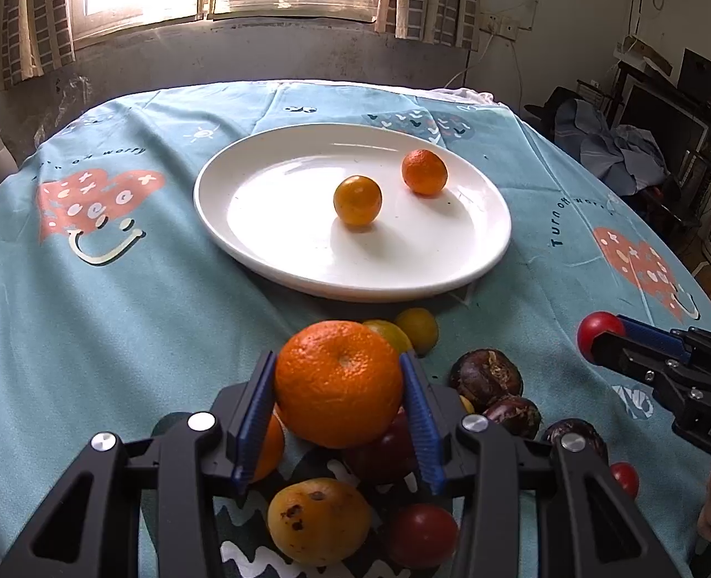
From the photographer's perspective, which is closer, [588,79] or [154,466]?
[154,466]

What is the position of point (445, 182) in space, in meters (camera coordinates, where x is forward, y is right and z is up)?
(0.301, 0.086, 0.098)

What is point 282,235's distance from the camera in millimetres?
242

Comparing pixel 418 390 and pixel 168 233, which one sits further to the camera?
pixel 168 233

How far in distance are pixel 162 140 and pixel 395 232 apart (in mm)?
273

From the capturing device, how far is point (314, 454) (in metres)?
0.15

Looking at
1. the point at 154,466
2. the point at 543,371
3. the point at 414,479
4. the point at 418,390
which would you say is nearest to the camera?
the point at 154,466

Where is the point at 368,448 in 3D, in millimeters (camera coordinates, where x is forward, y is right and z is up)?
(126, 6, -64)

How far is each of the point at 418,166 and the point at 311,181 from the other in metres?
0.10

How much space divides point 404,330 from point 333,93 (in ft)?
1.67

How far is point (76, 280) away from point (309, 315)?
0.565ft

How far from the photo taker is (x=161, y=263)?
0.21 meters

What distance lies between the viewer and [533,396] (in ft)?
0.58

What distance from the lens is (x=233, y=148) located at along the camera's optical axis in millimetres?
284

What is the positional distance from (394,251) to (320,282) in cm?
8.9

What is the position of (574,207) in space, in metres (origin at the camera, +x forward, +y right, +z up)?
(0.328, 0.257, 0.090)

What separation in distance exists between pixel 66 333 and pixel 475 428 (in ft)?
0.74

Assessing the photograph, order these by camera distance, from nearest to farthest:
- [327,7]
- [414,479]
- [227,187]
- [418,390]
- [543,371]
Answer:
1. [418,390]
2. [414,479]
3. [543,371]
4. [227,187]
5. [327,7]

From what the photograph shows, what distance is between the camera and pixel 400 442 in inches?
5.01

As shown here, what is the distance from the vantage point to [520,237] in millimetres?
286

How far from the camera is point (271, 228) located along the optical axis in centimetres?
24.6

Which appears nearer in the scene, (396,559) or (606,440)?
(396,559)

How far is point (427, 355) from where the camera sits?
19.6 centimetres
